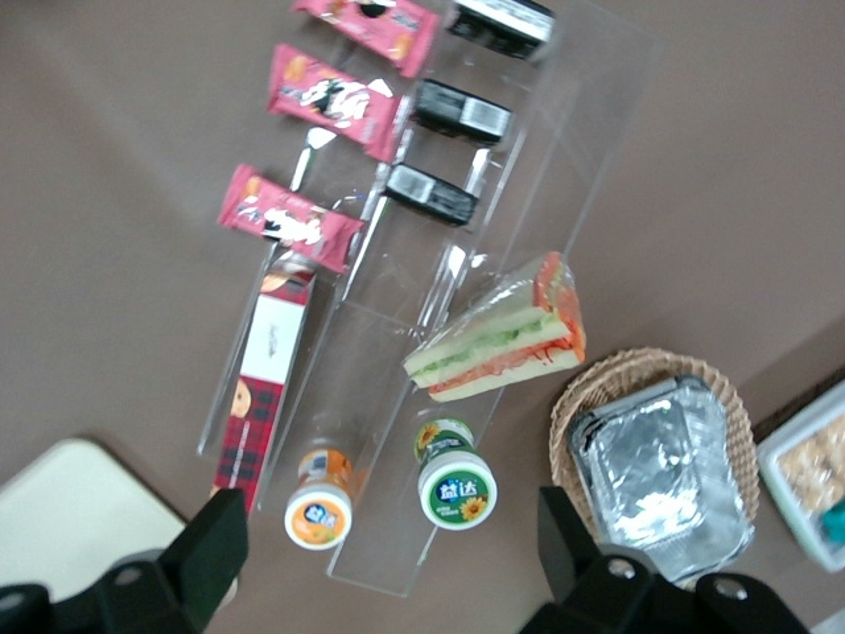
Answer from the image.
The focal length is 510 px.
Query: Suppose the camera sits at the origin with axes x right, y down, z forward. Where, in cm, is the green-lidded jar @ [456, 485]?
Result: (2.0, 11.8, 35.7)
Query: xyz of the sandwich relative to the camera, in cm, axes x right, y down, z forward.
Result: (5.9, 1.0, 32.4)
